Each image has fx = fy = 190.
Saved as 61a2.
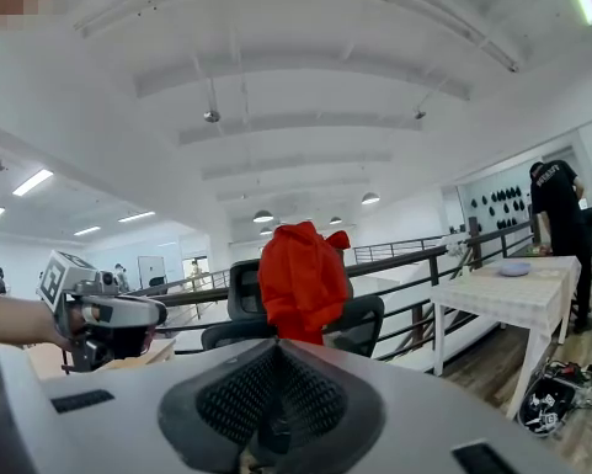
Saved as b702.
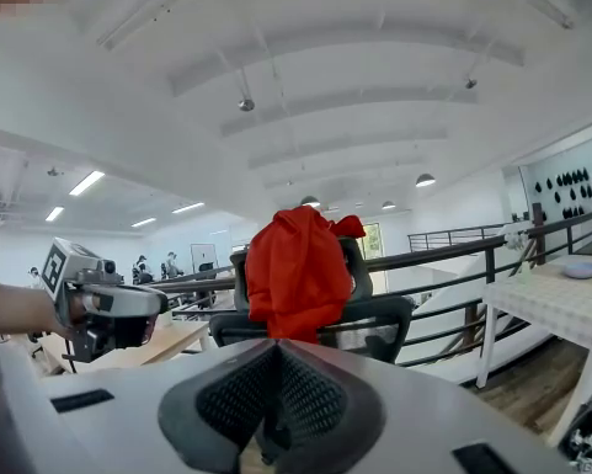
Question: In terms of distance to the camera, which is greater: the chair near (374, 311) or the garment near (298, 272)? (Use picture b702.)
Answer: the chair

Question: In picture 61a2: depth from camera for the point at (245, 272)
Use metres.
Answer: around 0.44 metres

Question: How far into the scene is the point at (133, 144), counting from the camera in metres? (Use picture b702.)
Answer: around 1.56 metres

